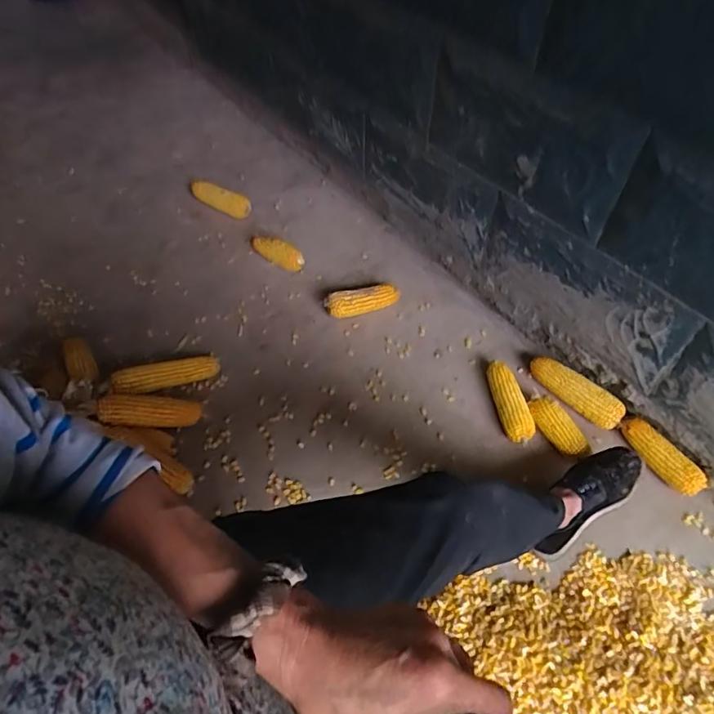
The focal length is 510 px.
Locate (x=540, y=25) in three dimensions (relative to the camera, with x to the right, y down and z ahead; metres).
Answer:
(0.271, -0.490, 0.754)

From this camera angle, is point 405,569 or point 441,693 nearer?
point 441,693

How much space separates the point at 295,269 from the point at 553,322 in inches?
23.92

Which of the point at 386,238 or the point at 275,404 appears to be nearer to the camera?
the point at 275,404

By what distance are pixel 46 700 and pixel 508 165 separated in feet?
3.172

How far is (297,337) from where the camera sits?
115.1cm

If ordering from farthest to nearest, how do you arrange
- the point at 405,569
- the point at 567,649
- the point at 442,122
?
the point at 442,122 > the point at 567,649 > the point at 405,569

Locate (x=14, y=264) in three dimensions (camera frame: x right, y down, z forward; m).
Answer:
(-0.839, -0.227, 1.248)

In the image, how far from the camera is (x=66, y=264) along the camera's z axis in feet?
4.560

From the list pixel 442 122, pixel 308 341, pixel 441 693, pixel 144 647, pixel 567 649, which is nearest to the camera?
pixel 144 647

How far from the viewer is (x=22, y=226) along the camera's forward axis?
4.422ft

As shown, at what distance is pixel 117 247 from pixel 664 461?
54.23 inches

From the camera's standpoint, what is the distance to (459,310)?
1.188 metres

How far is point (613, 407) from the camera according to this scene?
37.92 inches

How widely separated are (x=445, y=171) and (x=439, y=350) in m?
0.370

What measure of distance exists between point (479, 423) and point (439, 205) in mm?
479

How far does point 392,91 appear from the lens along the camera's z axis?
109.1 centimetres

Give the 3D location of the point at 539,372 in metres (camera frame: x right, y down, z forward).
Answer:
(0.366, 0.030, 1.021)

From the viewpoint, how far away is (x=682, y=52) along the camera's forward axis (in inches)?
23.43

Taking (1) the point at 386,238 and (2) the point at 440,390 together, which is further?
(1) the point at 386,238

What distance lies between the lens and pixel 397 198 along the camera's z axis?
1.263 metres

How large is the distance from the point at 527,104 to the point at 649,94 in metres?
0.213

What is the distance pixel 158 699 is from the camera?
16.4cm
